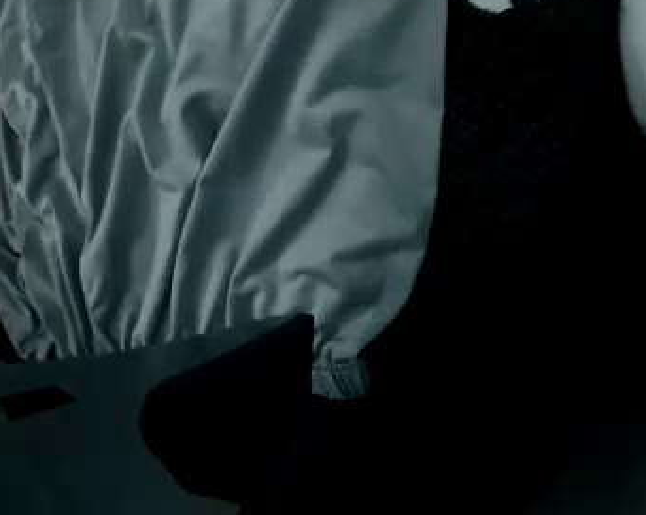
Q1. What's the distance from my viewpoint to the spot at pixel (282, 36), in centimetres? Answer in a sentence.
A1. From the lens, the spot at pixel (282, 36) is about 9.4 centimetres away.

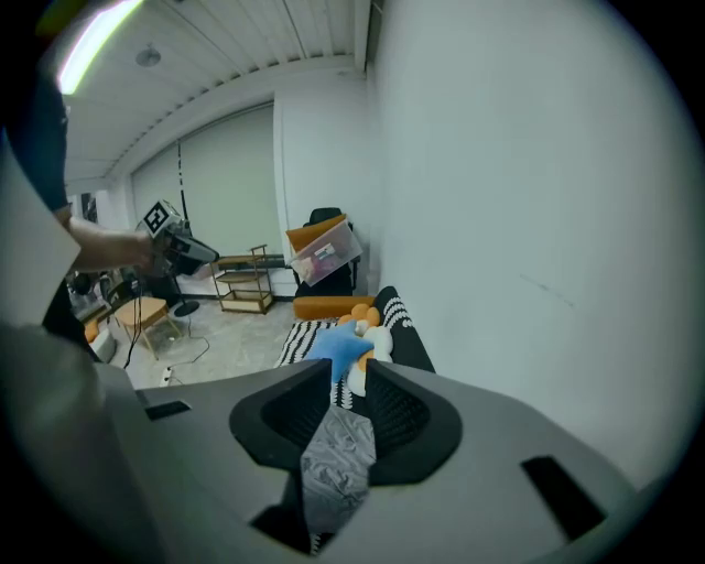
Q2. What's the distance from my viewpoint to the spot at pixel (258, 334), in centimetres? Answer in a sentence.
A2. From the lens, the spot at pixel (258, 334) is about 156.1 centimetres away.

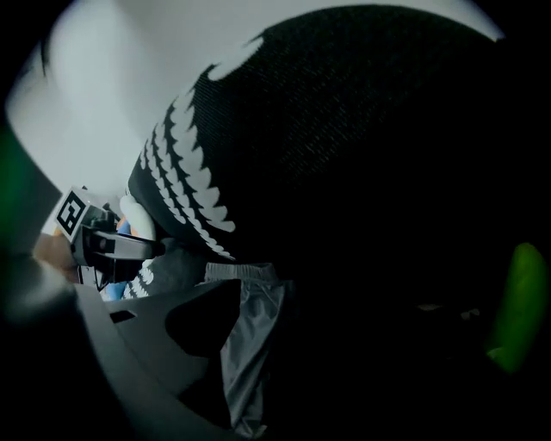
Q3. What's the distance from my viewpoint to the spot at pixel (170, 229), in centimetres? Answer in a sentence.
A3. From the lens, the spot at pixel (170, 229) is about 31.5 centimetres away.

